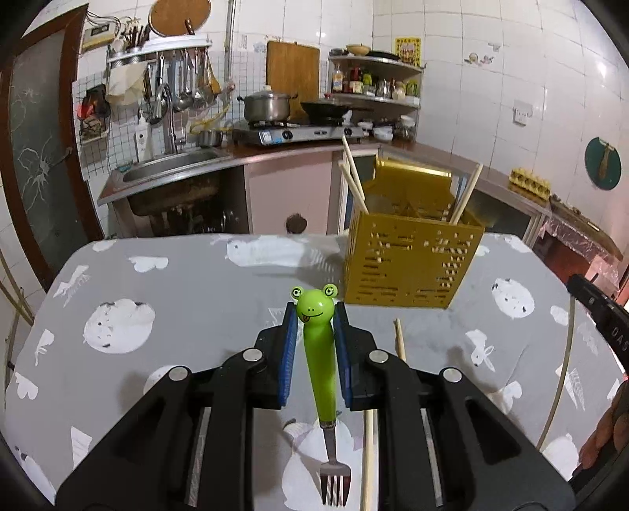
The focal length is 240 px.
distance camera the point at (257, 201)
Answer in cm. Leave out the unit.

109.3

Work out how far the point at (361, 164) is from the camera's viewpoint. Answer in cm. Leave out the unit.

139.7

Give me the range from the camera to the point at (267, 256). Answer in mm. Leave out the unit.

362

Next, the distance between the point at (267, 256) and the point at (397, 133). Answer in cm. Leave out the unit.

179.5

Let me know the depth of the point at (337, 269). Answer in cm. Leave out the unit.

35.3

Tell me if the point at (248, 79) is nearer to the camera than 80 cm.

No.

